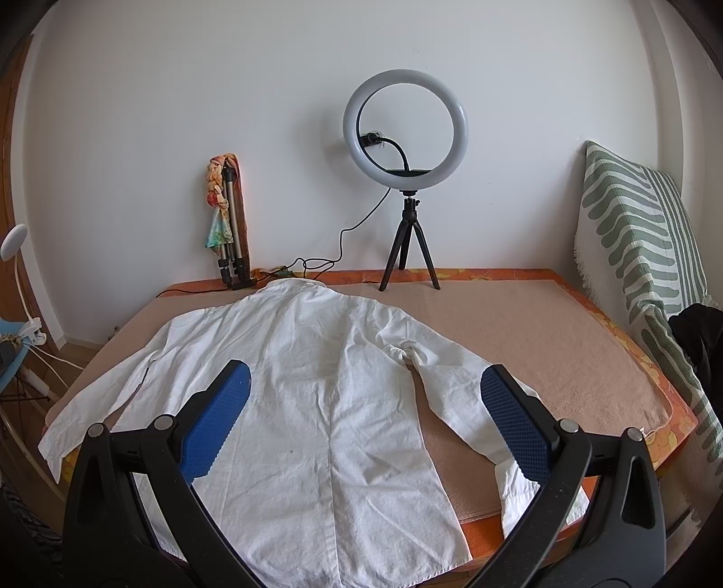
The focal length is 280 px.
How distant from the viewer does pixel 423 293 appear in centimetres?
59.5

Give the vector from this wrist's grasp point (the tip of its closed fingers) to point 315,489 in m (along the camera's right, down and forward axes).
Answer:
(-0.049, 0.164, 0.090)

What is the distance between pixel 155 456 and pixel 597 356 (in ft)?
1.86

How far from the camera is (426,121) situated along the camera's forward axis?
21.40 inches

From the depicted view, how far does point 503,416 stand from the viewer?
0.08m

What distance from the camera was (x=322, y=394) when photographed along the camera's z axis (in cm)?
33.6

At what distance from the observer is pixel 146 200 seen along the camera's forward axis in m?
0.61

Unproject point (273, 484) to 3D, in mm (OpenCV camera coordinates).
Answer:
(-92, 201, 220)

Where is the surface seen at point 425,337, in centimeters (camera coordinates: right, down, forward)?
(10.1, 8.3, 44.1)

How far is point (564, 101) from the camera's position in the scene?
1.590 feet

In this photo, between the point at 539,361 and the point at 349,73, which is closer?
the point at 539,361

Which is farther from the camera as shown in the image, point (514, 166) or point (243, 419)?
point (514, 166)

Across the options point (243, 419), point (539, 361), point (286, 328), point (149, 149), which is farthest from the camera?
point (149, 149)

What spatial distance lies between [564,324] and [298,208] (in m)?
0.65

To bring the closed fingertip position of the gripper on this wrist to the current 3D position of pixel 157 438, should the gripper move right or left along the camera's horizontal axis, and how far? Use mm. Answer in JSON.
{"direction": "left", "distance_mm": 60}

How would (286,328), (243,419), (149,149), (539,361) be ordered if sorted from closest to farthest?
(243,419) < (539,361) < (286,328) < (149,149)

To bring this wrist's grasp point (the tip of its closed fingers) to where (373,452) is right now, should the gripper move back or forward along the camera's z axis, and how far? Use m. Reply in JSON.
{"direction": "forward", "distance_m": 0.132}

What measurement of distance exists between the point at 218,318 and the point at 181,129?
1.681 ft

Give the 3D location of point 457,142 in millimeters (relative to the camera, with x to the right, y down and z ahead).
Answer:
(170, -260, 438)

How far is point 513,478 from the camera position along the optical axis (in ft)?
0.63

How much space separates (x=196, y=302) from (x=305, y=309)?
1.033ft

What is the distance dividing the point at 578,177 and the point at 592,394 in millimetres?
627

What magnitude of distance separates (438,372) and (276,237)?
0.53m

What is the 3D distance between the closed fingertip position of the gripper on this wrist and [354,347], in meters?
0.28

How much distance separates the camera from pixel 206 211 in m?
0.64

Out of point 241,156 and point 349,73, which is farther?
point 241,156

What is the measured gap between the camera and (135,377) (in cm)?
32.7
